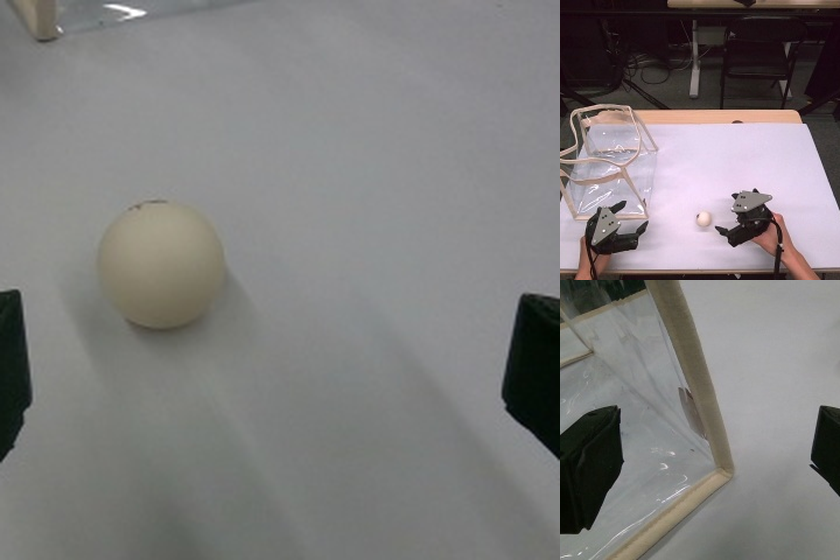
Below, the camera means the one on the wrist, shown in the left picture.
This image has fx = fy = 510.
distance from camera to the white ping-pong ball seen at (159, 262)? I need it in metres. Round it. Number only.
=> 0.14
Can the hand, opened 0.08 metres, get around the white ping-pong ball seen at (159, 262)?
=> Yes
